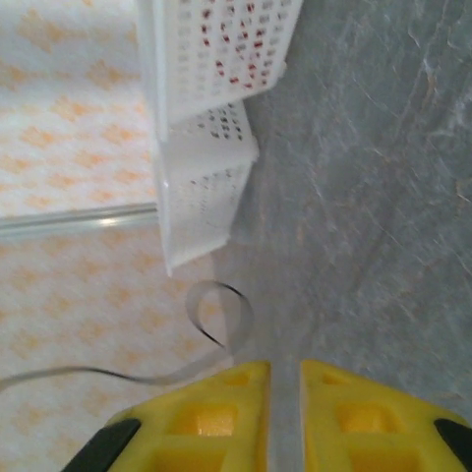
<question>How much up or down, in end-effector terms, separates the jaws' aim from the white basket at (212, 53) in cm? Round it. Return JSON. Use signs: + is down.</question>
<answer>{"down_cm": -7}</answer>
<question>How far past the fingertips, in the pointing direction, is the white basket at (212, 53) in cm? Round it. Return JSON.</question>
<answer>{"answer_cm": 21}</answer>
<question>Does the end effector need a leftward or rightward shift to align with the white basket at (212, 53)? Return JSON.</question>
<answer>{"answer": "left"}</answer>
